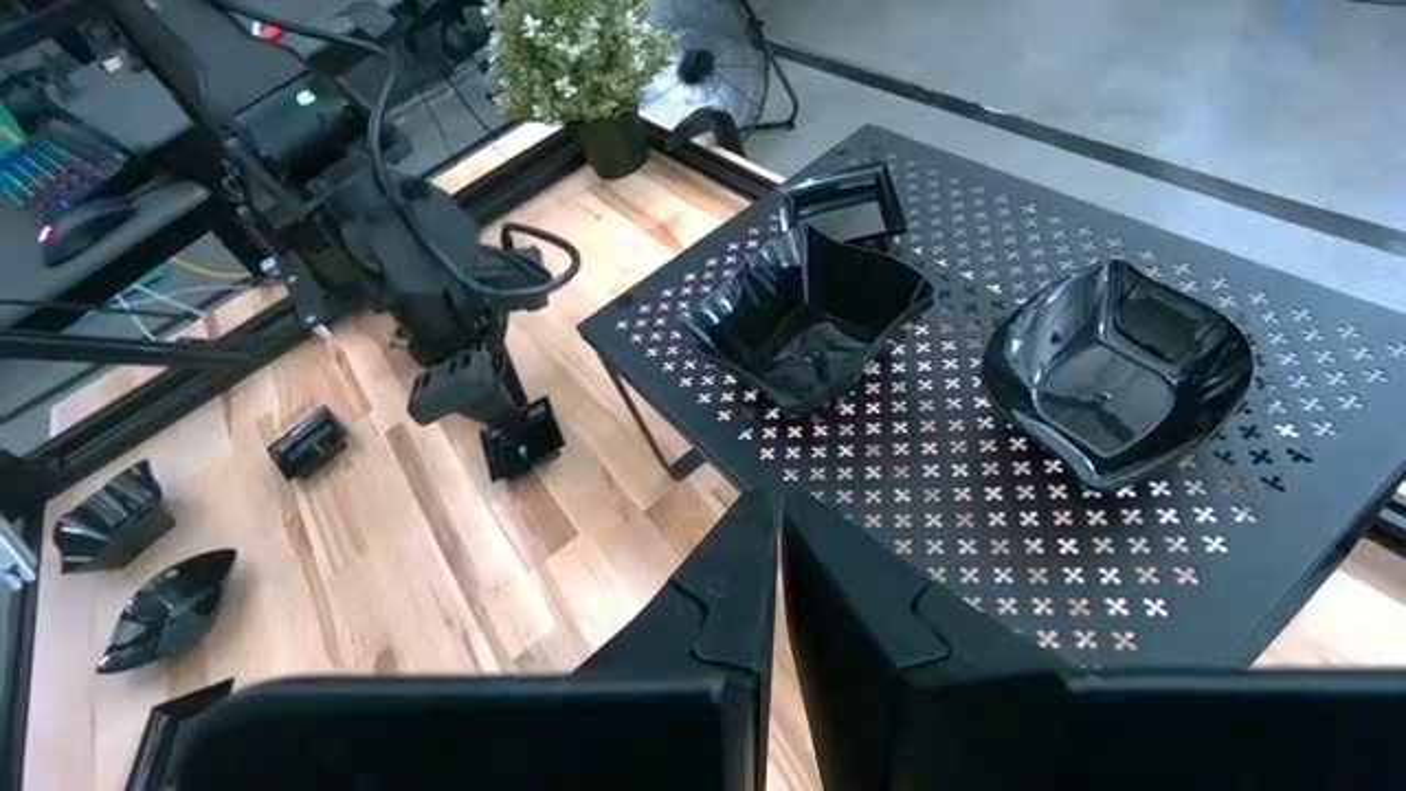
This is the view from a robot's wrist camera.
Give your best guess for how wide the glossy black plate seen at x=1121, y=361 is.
A grasp on the glossy black plate seen at x=1121, y=361 requires a jaw opening of about 7.8 cm.
